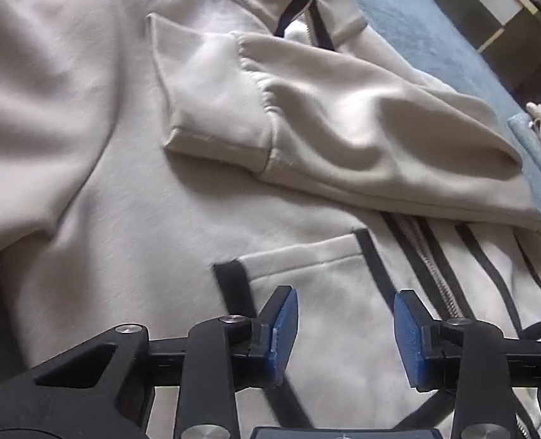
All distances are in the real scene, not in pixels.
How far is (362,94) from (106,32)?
197 mm

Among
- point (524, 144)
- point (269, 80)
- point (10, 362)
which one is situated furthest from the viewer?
point (524, 144)

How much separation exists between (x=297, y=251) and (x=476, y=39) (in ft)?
4.944

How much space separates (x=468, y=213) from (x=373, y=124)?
0.117 metres

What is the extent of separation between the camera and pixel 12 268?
15.4cm

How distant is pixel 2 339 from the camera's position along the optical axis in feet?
0.480

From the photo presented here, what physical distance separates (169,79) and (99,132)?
0.062 m

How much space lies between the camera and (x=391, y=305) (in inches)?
10.72

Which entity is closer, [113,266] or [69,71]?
[113,266]

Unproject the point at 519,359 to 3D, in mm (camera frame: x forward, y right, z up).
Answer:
(87, 51, -31)

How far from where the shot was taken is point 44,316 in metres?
0.154

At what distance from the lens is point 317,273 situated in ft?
0.826

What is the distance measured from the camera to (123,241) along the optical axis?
192 millimetres

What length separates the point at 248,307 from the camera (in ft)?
0.703

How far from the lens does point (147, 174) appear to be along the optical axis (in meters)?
0.222

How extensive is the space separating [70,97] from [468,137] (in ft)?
1.086

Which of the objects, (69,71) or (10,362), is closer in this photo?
(10,362)

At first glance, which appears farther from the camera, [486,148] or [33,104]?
[486,148]

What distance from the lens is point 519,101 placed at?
5.332ft

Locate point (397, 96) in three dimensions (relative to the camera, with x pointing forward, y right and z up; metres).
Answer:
(0.351, 0.098, 0.096)

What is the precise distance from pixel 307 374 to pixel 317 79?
0.715 feet

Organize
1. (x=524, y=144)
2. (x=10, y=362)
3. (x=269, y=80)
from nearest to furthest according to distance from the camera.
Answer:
1. (x=10, y=362)
2. (x=269, y=80)
3. (x=524, y=144)

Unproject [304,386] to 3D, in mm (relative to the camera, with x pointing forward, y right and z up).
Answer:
(210, 14, -77)
